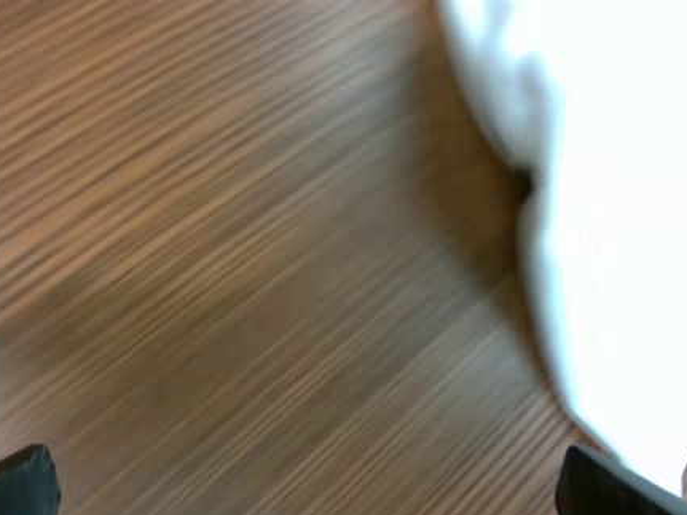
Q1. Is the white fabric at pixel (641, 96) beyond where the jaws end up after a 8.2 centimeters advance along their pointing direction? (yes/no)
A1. yes

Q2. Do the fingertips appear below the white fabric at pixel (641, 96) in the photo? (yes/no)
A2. yes

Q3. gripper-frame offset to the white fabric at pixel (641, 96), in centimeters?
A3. 12.5 centimeters right; 5.2 centimeters up; 13.5 centimeters forward

